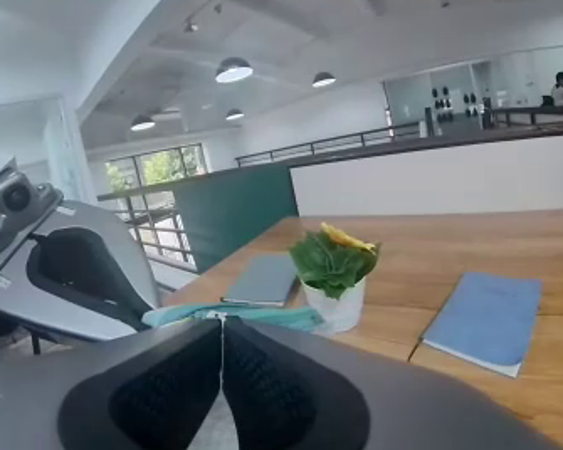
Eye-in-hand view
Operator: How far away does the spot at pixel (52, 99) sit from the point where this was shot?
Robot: 207.2 cm
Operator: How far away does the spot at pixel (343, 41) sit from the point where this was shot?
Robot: 470.3 cm
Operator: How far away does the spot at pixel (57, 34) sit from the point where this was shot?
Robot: 173.2 cm
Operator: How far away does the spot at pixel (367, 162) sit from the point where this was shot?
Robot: 85.1 cm
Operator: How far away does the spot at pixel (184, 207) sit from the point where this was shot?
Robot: 136.2 cm
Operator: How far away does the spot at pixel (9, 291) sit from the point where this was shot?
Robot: 8.8 cm
